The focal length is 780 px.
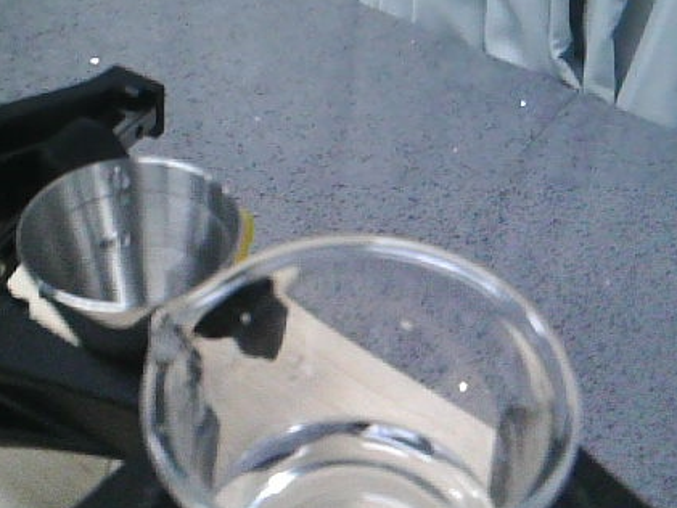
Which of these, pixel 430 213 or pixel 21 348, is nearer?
pixel 21 348

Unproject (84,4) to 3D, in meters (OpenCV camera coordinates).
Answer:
(-0.192, -0.189, 0.606)

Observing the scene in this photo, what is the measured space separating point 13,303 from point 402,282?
0.11 metres

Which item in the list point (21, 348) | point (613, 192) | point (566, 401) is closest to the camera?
point (566, 401)

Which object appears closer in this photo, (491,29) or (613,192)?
(613,192)

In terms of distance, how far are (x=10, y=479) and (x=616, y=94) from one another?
1.569 ft

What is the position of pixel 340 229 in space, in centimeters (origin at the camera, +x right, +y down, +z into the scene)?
(0.1, -1.4, 44.5)

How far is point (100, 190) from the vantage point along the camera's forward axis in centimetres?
18.1

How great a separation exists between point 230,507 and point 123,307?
0.166ft

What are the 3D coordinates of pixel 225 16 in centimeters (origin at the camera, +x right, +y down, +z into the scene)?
(-8.7, -18.4, 61.6)

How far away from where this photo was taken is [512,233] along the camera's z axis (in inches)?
18.07

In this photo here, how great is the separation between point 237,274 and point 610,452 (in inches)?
11.74

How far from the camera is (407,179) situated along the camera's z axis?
1.600 ft

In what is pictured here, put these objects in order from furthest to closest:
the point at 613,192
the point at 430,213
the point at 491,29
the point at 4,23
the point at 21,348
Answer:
the point at 491,29
the point at 4,23
the point at 613,192
the point at 430,213
the point at 21,348

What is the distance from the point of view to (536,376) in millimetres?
93

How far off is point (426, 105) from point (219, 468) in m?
0.46

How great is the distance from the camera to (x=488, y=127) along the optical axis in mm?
539

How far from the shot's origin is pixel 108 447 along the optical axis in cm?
17.7

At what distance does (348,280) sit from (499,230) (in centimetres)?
36.9

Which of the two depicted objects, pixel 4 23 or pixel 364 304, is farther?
pixel 4 23

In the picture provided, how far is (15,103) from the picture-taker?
0.701ft

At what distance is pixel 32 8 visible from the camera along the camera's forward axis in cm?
59.1

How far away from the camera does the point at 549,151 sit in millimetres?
526
